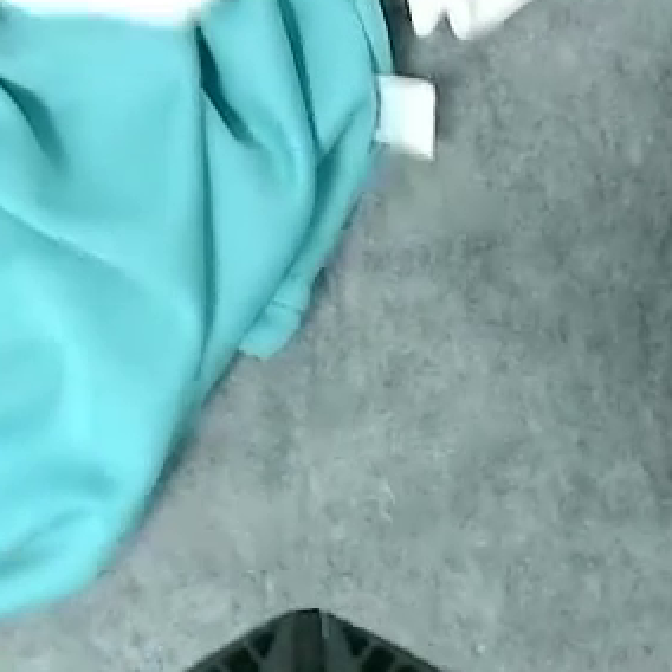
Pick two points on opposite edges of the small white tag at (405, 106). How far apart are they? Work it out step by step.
Real size: about 1.4 cm
Edges: (405, 76), (405, 150)
Size in the image = 150 - 76 = 74 px
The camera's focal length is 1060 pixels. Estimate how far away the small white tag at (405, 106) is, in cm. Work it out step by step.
Distance from the camera = focal length * real size / size in the image = 1060 * 1.4 / 74 = 20.1 cm
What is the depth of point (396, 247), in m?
0.231
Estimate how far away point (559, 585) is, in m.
0.232
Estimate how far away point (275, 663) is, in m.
0.118
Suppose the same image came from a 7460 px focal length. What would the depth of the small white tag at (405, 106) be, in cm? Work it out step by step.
Distance from the camera = focal length * real size / size in the image = 7460 * 1.4 / 74 = 141.1 cm
